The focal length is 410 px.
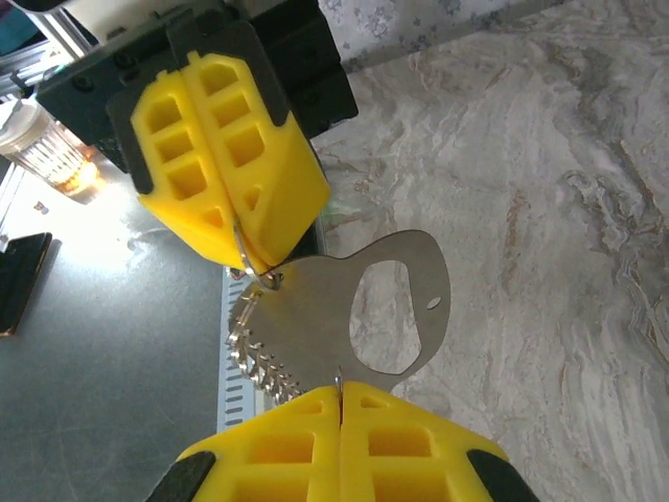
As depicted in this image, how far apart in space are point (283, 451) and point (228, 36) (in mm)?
115

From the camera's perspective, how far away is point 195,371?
1.406 feet

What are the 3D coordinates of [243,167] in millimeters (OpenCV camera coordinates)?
(-25, -23, 111)

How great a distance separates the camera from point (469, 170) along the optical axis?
468mm

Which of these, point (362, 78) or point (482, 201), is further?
point (362, 78)

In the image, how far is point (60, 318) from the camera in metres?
0.523

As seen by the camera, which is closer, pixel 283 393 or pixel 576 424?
pixel 283 393

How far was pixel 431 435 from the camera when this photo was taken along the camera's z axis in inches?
2.70

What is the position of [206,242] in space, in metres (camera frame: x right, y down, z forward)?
(-0.036, -0.003, 0.114)

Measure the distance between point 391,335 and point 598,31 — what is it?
0.491 m

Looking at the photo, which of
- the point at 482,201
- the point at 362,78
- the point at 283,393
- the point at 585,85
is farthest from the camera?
the point at 362,78

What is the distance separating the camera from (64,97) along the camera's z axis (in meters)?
0.138

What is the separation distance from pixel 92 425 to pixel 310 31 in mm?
456

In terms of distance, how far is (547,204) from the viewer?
1.373 ft

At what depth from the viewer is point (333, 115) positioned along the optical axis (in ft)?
0.567

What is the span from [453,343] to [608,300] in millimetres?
139

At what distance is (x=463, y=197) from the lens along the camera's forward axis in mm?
451
